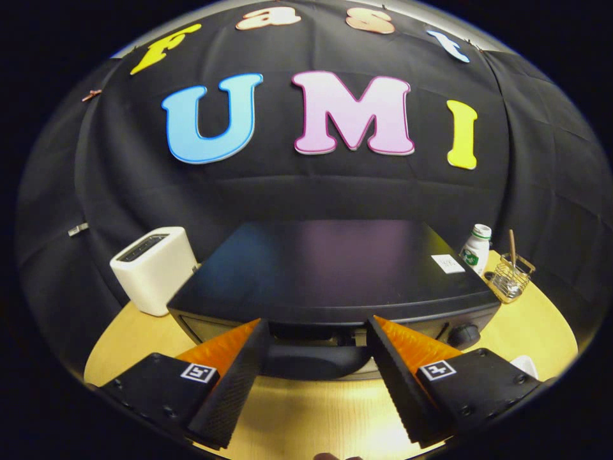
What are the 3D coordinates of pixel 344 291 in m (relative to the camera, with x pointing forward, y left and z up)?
(0.164, -0.031, -0.058)

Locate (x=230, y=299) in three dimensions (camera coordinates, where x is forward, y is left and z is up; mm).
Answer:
(159, 65, -66)

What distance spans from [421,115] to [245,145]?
21.80 inches

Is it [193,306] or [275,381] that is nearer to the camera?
[193,306]

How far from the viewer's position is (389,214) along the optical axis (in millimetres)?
630

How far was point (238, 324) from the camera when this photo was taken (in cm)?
13.8

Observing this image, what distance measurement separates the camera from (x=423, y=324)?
4.95 inches

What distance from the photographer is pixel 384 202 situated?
61.4cm

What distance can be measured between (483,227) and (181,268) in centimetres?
62.6

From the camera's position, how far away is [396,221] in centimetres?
30.4

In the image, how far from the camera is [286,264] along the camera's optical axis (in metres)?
0.209

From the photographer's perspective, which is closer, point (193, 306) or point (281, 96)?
point (193, 306)

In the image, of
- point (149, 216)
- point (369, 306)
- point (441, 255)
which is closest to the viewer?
point (369, 306)

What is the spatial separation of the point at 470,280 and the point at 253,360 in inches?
7.94

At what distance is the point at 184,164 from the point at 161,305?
17.67 inches

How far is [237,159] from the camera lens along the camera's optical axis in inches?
21.13

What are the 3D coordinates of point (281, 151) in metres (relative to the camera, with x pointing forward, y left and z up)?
(0.541, 0.072, 0.248)

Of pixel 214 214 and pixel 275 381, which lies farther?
pixel 214 214

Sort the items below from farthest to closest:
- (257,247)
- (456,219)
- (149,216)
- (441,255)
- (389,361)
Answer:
(456,219)
(149,216)
(257,247)
(441,255)
(389,361)

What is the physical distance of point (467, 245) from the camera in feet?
1.037

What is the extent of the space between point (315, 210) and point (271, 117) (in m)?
0.341

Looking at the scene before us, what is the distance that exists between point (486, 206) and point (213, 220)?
3.437 feet

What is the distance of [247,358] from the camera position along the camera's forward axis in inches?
3.50
